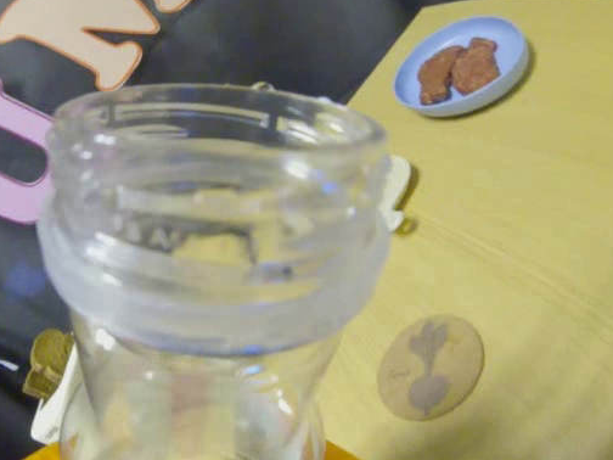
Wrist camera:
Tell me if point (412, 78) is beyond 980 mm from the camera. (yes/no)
No
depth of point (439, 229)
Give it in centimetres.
35.9 cm
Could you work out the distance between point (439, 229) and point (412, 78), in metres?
0.300 m
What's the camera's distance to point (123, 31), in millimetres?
586 mm
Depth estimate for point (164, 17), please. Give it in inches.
23.7 in
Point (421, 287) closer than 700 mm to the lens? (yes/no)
Yes
